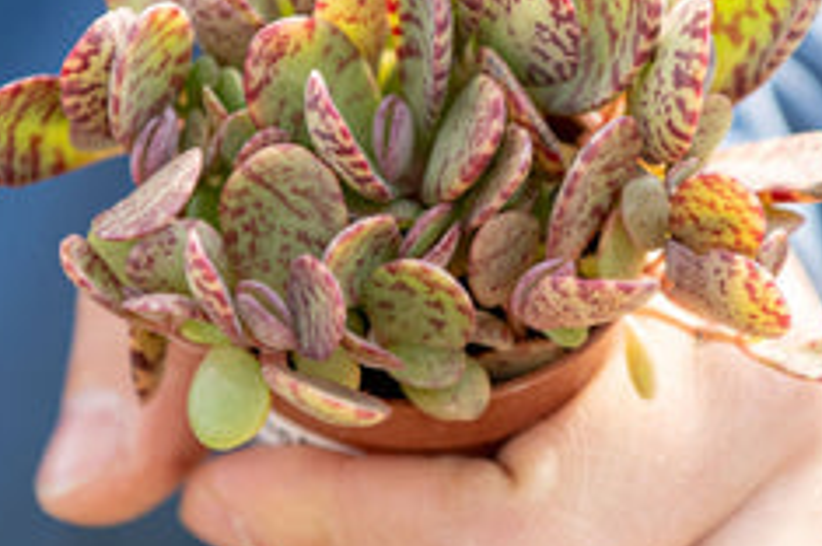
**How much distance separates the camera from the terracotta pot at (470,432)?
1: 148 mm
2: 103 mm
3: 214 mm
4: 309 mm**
4

